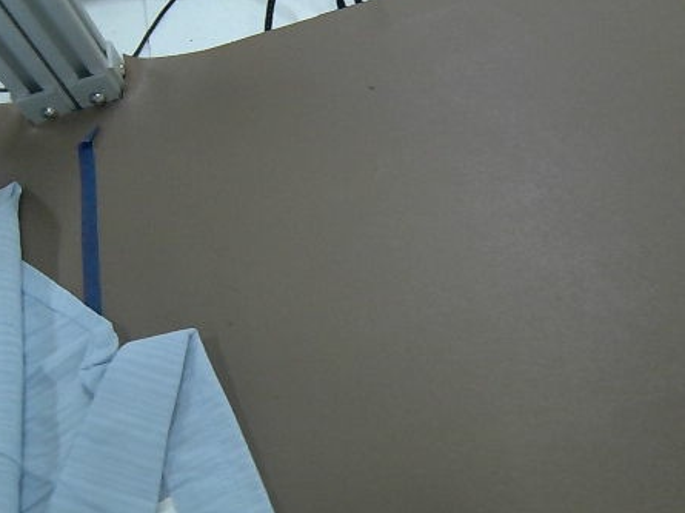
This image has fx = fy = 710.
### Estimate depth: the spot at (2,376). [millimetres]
Looks like 387 mm.

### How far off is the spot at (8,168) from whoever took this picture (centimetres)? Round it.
48 cm from the camera.

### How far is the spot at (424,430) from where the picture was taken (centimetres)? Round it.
33 cm, roughly.

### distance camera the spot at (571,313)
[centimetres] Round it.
The camera is 34 cm from the spot at (571,313).

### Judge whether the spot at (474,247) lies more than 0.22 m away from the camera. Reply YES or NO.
YES.

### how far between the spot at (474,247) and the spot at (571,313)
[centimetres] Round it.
Looks like 6 cm.

